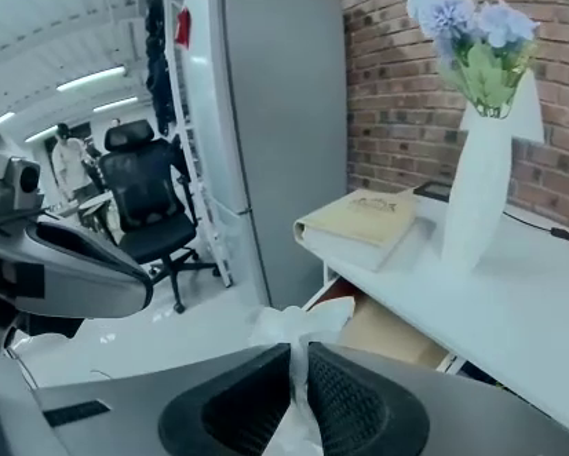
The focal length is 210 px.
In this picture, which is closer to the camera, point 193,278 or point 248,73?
point 248,73

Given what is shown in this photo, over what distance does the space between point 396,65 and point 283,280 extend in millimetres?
1009

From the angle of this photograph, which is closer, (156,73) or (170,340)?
(156,73)

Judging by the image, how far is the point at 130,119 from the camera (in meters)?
4.45

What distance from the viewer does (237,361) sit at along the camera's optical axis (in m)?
0.09

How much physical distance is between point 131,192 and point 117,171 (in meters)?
0.17

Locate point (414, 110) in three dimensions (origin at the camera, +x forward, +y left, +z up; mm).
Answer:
(625, -461, 437)

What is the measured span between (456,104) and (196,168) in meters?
1.19

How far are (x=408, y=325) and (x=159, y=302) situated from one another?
4.936 feet

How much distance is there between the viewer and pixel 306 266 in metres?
1.00

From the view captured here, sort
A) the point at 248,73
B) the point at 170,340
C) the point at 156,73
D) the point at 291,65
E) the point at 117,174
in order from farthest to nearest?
1. the point at 117,174
2. the point at 170,340
3. the point at 156,73
4. the point at 291,65
5. the point at 248,73

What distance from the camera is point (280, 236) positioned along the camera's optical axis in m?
0.85

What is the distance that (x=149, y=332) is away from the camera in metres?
1.08

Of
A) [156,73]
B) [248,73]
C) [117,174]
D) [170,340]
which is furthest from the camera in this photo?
[117,174]

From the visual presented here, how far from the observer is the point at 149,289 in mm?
119

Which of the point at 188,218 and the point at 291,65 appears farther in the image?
the point at 188,218

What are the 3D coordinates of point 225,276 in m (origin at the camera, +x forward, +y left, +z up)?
(1.371, 0.402, -0.321)

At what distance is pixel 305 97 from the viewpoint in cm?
69.5

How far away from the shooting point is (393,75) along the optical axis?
0.64 metres

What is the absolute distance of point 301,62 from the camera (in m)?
0.63

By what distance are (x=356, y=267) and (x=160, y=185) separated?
155.8 cm

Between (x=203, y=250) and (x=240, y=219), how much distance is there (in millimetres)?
1221

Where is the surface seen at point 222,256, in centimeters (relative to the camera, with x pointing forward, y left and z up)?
(132.3, 40.1, -18.4)
